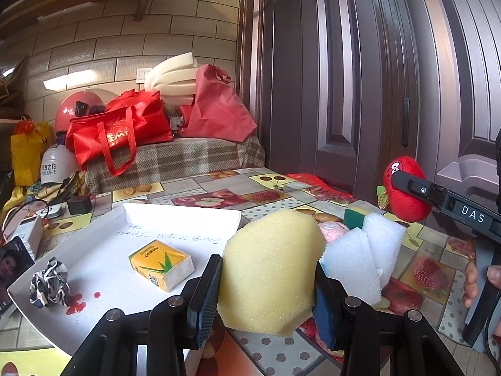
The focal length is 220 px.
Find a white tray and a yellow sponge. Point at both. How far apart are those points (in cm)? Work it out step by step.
White tray: pixel (181, 213), depth ≈ 36.1 cm
Yellow sponge: pixel (271, 273), depth ≈ 8.9 cm
Offset in the image plane ≈ 14.7 cm
Depth offset = 36.1 - 8.9 = 27.2 cm
Straight-line distance = √(offset in the image plane² + depth offset²) = √(14.7² + 27.2²) = 30.9 cm
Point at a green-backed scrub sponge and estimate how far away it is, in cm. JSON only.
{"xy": [353, 219], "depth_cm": 32.8}
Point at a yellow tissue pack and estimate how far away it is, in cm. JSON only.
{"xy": [162, 266], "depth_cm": 22.1}
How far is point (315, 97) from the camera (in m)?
0.863
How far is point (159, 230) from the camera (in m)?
0.357
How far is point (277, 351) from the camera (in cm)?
16.2
